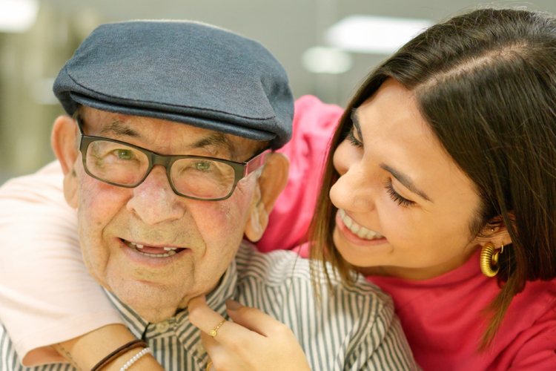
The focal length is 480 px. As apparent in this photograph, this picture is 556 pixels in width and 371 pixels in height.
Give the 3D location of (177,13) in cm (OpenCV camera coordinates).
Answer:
(-74, -126, 350)

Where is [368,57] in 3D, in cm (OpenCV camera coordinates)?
(61, -86, 320)

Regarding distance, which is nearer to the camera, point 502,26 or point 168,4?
point 502,26

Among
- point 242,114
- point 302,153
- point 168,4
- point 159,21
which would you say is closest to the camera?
point 242,114

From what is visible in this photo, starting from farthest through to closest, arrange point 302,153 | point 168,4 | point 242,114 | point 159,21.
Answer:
1. point 168,4
2. point 302,153
3. point 159,21
4. point 242,114

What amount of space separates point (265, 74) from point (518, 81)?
59 cm

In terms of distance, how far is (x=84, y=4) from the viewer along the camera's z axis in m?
3.54

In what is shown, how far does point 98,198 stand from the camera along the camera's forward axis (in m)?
1.10

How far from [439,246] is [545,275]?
288 mm

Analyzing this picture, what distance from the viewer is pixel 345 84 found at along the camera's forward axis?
136 inches

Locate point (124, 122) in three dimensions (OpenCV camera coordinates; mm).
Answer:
(-343, -140, 1068)

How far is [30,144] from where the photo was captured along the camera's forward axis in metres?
3.79

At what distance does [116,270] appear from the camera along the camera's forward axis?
1144 millimetres

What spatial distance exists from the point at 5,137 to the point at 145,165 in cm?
327

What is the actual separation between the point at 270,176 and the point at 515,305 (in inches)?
32.1

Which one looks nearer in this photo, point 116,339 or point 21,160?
point 116,339

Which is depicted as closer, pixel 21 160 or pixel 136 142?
pixel 136 142

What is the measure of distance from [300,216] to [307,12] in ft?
7.08

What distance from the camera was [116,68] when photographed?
1044mm

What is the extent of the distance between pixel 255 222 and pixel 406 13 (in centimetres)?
215

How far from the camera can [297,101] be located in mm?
2209

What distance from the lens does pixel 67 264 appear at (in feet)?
4.29

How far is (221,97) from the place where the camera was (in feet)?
3.38
